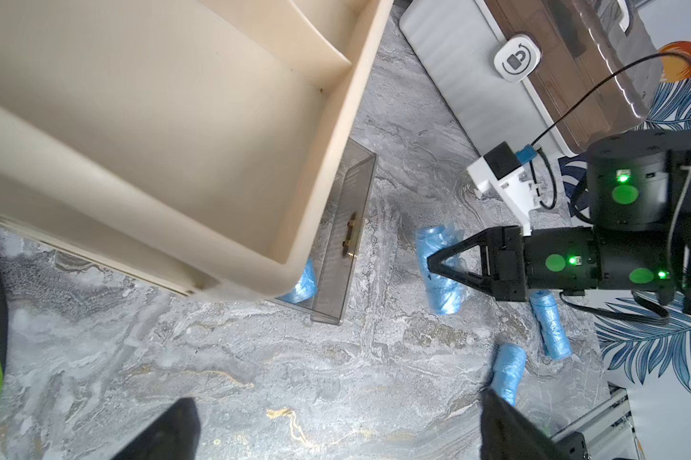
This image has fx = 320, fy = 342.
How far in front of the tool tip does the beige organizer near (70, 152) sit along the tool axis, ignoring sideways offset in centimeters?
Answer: approx. 1.3 cm
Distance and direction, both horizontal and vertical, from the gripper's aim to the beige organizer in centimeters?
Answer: left: 6.4 cm; up: 7.1 cm
